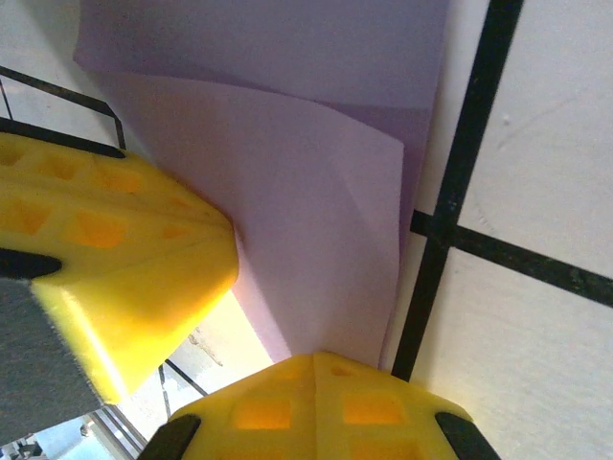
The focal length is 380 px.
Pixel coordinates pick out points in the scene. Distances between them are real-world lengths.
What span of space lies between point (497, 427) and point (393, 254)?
36mm

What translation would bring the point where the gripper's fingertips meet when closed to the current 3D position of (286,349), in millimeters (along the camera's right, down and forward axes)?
(-7, -4, 6)

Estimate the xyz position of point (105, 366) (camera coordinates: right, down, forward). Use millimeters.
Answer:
(-37, 25, 69)

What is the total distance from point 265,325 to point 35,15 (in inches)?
4.91

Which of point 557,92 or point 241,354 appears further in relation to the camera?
point 241,354

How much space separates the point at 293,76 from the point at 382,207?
0.028 metres

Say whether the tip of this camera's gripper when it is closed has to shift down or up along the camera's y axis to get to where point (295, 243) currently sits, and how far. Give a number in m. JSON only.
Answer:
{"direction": "up", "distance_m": 0.032}

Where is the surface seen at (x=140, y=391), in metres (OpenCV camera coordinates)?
(-0.088, 0.083, 0.198)

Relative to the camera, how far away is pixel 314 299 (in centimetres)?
8.5

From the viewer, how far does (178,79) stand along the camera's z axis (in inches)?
3.45

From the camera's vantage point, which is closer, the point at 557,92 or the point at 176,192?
the point at 557,92

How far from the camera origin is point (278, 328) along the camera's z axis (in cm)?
9.8

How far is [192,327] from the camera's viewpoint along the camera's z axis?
0.084 meters

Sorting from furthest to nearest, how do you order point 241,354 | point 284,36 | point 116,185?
point 241,354 > point 116,185 > point 284,36

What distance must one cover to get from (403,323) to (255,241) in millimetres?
38

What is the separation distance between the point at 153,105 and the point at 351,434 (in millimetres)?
87

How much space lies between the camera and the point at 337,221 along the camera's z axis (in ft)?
0.239

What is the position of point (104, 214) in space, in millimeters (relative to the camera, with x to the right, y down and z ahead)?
(-40, -4, 74)

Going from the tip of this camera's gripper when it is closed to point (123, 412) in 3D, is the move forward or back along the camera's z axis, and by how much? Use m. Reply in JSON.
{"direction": "forward", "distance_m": 0.146}

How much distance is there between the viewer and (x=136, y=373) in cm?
7.5

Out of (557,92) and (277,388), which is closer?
(557,92)

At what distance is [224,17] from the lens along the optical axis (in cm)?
7.3

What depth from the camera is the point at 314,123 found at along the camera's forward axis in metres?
0.068

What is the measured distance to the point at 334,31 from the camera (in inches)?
2.36

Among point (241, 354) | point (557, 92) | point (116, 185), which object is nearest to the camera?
point (557, 92)

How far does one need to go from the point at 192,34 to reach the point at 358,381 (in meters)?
0.079

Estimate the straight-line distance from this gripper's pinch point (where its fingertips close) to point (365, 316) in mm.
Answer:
26
